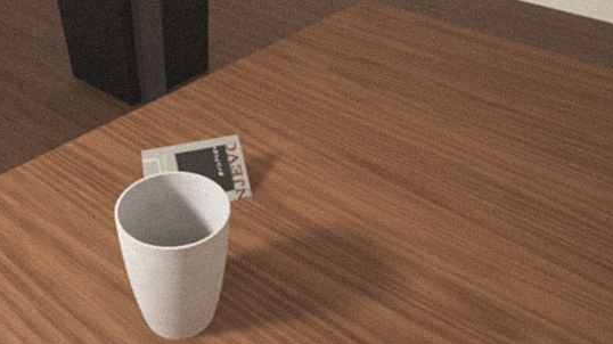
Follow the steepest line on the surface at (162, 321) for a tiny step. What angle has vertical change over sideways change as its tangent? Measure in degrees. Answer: 83
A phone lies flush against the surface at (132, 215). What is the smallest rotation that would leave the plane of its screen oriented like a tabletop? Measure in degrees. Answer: 89
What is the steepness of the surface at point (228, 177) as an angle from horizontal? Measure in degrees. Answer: 45
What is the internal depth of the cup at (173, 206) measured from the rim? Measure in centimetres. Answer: 11.8
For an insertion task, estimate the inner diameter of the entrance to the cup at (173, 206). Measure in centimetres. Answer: 7.7
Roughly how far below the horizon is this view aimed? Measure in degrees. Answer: 37
